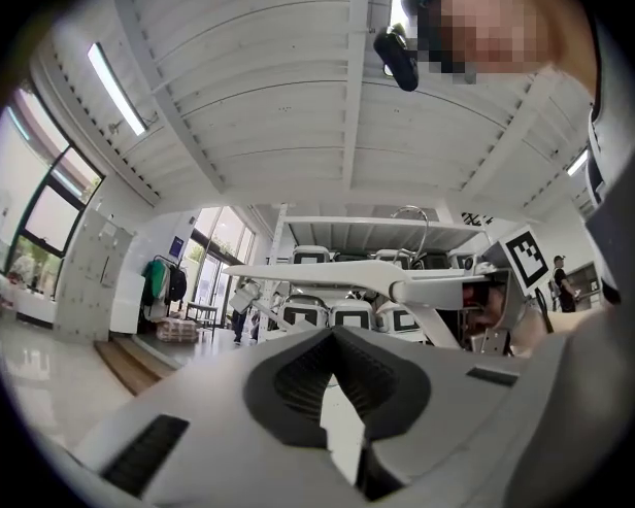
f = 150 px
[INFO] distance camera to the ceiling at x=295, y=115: 119 centimetres
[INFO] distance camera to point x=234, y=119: 118 centimetres
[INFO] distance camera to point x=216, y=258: 398 centimetres
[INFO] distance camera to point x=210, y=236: 371 centimetres
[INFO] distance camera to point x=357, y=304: 99 centimetres
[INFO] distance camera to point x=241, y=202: 203 centimetres
